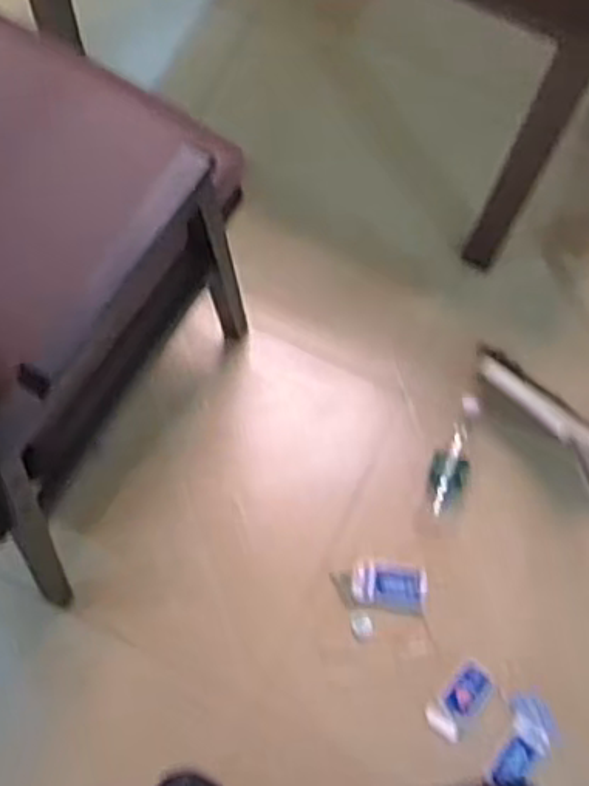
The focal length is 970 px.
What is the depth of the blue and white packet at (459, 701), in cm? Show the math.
Edge pixels: (484, 668), (435, 732)
True size ≈ 13.4 cm
Size in pixels = √((484 - 435)² + (732 - 668)²) = 81 px
Distance from the camera = focal length · true size / size in pixels = 970 · 13.4 / 81 = 160.5 cm
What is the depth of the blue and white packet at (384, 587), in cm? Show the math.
Edge pixels: (349, 580), (427, 593)
True size ≈ 13.6 cm
Size in pixels = √((427 - 349)² + (593 - 580)²) = 79 px
Distance from the camera = focal length · true size / size in pixels = 970 · 13.6 / 79 = 167.0 cm
